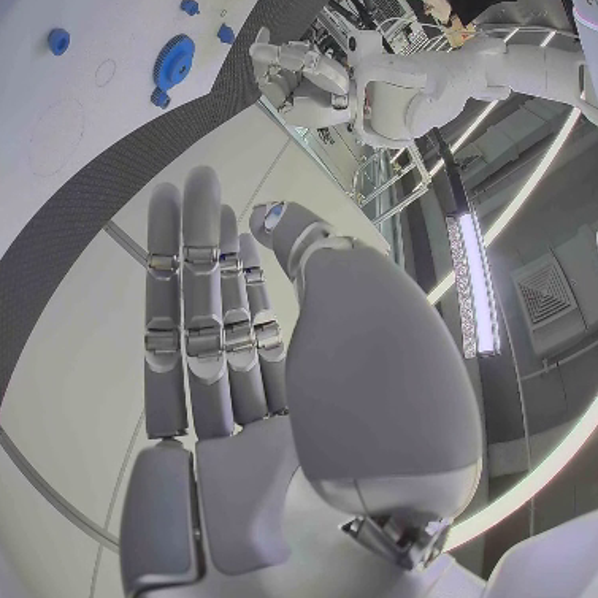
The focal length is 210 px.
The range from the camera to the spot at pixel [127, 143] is 21.1 cm.
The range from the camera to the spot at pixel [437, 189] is 213.3 cm.
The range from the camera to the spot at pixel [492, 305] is 42.1 cm.
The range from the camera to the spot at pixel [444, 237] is 190.2 cm.
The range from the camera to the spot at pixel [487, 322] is 42.7 cm.
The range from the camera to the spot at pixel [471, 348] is 44.9 cm.
